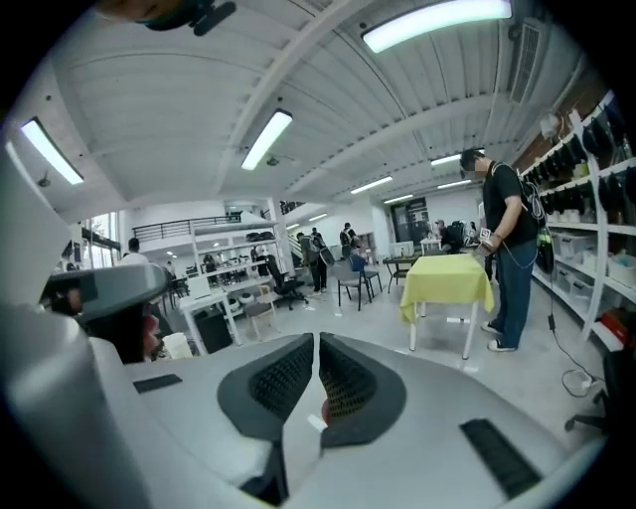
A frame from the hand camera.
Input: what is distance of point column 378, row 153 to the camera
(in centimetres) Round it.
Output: about 269 centimetres
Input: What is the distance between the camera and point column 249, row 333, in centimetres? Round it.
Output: about 197 centimetres
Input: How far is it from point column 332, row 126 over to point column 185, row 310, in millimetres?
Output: about 3101 millimetres
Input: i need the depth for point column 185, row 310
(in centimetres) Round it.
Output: about 126 centimetres
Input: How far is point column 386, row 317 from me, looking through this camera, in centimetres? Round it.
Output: about 185 centimetres
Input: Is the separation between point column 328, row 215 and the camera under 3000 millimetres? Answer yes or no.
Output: no
